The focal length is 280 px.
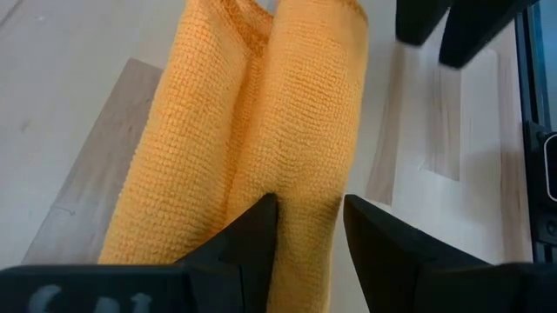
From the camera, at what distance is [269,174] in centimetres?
10.7

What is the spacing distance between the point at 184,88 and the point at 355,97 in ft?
0.23

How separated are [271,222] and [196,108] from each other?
0.05 meters

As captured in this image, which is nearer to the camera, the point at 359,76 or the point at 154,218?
the point at 154,218

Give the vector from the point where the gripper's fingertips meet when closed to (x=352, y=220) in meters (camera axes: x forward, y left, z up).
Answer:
(-0.017, -0.014, -0.001)

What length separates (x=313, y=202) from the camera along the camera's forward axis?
10.6cm

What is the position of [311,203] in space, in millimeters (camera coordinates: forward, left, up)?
(106, -11, -17)

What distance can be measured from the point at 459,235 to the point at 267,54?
15.0cm

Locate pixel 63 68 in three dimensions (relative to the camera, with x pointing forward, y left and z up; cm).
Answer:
(12.1, 9.4, 3.9)

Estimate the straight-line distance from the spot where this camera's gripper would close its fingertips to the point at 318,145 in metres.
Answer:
0.03

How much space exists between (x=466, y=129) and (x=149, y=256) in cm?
19.8

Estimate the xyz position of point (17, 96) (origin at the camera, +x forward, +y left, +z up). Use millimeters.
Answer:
(113, 107, 25)

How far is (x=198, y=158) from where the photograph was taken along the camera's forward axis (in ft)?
0.34

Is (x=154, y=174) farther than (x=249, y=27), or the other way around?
(x=249, y=27)

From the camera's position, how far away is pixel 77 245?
10.9cm

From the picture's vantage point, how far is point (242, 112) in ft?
0.41

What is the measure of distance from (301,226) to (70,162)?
9.7cm

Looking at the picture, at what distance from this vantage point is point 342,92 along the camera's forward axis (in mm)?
121

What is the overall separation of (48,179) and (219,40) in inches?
3.50

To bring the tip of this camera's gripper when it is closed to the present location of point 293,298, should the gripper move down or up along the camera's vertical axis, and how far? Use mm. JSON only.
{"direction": "down", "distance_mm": 31}

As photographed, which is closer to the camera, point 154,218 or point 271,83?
point 154,218

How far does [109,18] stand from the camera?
13.0cm

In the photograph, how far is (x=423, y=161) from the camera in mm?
171

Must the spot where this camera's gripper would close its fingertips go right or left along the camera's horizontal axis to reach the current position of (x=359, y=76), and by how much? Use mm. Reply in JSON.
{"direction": "right", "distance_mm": 25}

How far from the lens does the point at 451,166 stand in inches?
6.93
